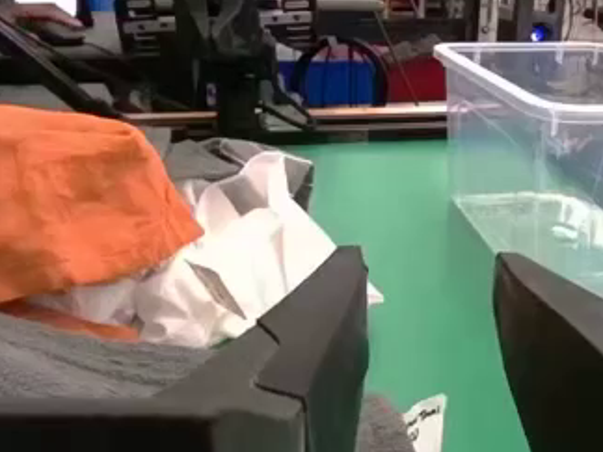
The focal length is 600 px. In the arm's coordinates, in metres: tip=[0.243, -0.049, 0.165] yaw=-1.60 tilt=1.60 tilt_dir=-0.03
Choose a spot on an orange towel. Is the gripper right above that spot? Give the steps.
Orange towel: at (10, 203)
Spot straight below the gripper: below the picture
Error right in the picture ~ -0.168 m
Error up in the picture ~ 0.142 m
Picture right, in the arm's axes = (cos(yaw), sin(yaw)) = (cos(-1.60), sin(-1.60)) = (-0.029, -1.000)
Picture up, in the arm's axes = (-sin(yaw), cos(yaw)) = (1.000, -0.029)
Move = error right * picture right + error up * picture up = -0.168 * (-0.029, -1.000) + 0.142 * (1.000, -0.029) = (0.147, 0.164) m
Target = tip + move = (0.243, -0.049) + (0.147, 0.164) = (0.390, 0.115) m
Distance to move = sqrt(0.147**2 + 0.164**2) = 0.220 m
Lined up (within 0.02 m)? 0.220 >= 0.02, so no
